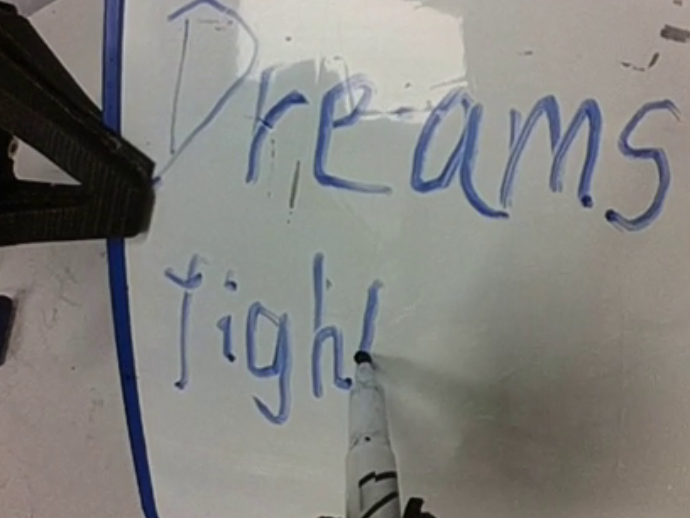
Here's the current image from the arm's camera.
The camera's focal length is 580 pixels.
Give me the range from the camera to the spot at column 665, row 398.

In this image, the depth of the spot at column 665, row 398 is roughly 0.123 metres.

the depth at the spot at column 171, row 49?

The estimated depth of the spot at column 171, row 49 from the camera is 0.127 metres.

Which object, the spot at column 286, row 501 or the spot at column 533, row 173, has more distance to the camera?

For the spot at column 286, row 501 versus the spot at column 533, row 173, the deeper object is the spot at column 286, row 501.

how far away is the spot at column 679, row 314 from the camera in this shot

Measured from the camera, the spot at column 679, row 314 is 0.116 metres away.

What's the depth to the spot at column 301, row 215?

The z-distance from the camera to the spot at column 301, row 215 is 0.133 metres.

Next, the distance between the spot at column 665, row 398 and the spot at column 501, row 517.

distance from the spot at column 665, row 398 to the spot at column 501, row 517 is roughly 0.056 metres

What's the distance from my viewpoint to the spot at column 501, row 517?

Relative to the camera, the spot at column 501, row 517 sits at a depth of 0.147 metres.

